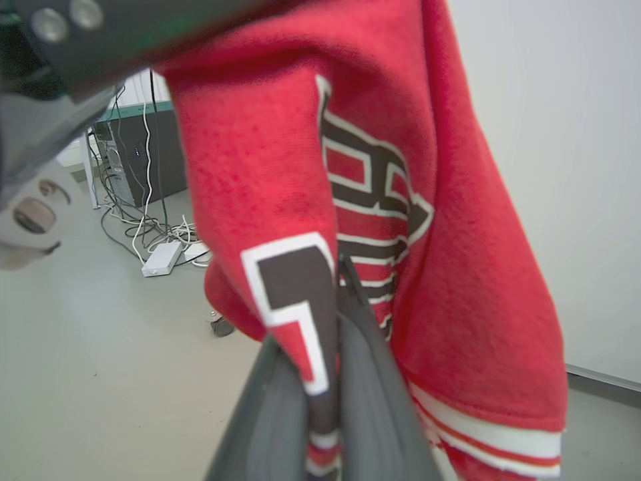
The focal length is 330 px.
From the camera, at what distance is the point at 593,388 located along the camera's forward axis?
25.73 inches

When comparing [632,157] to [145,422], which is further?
[145,422]

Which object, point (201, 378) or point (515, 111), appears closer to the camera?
point (515, 111)

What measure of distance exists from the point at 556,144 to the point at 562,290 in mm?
263

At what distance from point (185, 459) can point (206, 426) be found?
0.066 metres

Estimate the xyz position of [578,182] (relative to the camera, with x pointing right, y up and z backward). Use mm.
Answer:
(403, 91, -491)

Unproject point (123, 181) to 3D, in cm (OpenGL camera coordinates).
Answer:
(-99.9, 30.0, -166.4)

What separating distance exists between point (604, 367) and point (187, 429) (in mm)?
814

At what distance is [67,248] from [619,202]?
182.2cm

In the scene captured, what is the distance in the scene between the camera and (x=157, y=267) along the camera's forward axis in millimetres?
1172

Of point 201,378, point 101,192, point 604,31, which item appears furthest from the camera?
point 101,192

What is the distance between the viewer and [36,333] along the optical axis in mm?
942

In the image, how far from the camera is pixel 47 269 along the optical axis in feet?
4.175

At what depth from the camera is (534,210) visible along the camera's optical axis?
1.772 ft

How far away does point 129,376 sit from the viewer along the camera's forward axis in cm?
77.8

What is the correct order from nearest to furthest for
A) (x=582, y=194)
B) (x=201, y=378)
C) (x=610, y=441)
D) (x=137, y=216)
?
(x=582, y=194), (x=610, y=441), (x=201, y=378), (x=137, y=216)

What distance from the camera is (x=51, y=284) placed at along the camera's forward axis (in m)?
1.177

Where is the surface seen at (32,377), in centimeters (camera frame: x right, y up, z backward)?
(-71.2, -34.0, -79.6)

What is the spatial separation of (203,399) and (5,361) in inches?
23.94

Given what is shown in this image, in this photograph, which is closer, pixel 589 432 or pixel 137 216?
pixel 589 432

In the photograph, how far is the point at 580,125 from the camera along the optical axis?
1.512 feet

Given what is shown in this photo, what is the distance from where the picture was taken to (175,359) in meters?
0.818

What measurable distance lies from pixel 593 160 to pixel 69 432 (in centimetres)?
107.6
